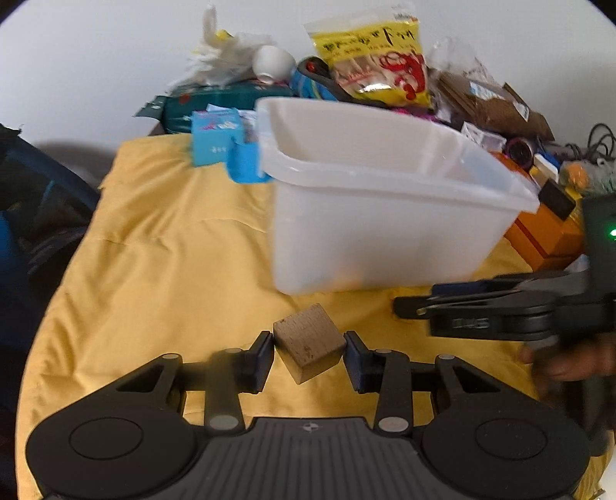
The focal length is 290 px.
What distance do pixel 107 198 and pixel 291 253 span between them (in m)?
0.261

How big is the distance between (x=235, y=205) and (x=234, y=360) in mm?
257

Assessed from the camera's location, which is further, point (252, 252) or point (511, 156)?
point (511, 156)

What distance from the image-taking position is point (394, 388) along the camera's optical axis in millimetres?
76

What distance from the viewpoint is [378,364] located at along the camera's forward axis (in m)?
0.101

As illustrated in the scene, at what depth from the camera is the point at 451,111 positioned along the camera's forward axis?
0.475 m

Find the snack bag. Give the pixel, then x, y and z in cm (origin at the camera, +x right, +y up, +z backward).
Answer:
(375, 60), at (14.3, 44.3, -46.6)

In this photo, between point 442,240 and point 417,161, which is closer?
point 442,240

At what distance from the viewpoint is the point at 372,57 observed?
46.7 centimetres

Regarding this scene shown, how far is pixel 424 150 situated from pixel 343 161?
0.109m

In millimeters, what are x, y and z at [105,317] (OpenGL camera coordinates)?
(-177, -39, -204)

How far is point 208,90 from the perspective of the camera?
446 millimetres

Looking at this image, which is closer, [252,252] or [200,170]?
[252,252]

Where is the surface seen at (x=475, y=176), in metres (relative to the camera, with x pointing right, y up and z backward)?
(0.201, 0.115, -0.287)

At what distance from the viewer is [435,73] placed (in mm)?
450

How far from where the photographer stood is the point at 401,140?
31.1 cm

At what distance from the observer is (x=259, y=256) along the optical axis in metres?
0.271

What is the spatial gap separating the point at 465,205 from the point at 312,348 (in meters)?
0.164
